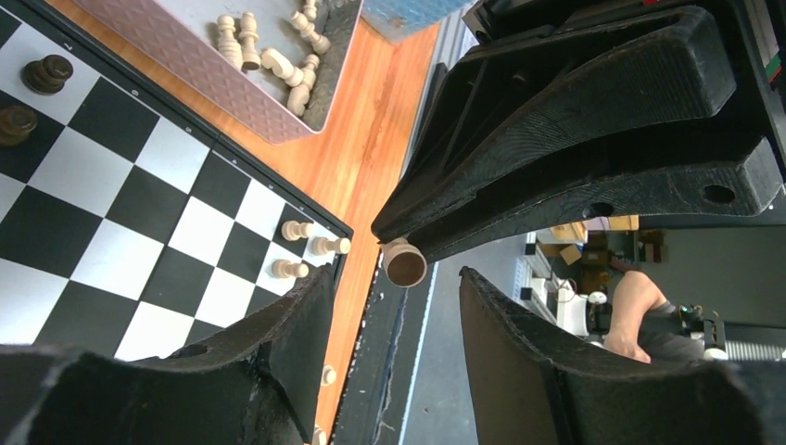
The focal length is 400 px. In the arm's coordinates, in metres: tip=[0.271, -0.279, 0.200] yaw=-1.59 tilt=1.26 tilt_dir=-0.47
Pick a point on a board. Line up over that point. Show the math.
Board: pixel (145, 210)
Spot straight below the gripper: (396, 273)
Error right in the picture ≈ -0.021 m
Error up in the picture ≈ 0.038 m
Picture right, in the arm's axes = (cos(yaw), sin(yaw)) = (cos(-1.59), sin(-1.59)) = (-0.019, -1.000)
Picture up, in the arm's axes = (-sin(yaw), cos(yaw)) = (1.000, -0.019)
Move = error right × picture right + error up × picture up = -0.021 × (-0.019, -1.000) + 0.038 × (1.000, -0.019) = (0.038, 0.020) m
Goal = tip + move = (0.271, -0.279) + (0.038, 0.020) = (0.309, -0.259) m
Distance to move = √(0.038² + 0.020²) = 0.043 m
Already lined up (within 0.02 m)? 0.043 ≥ 0.02, so no
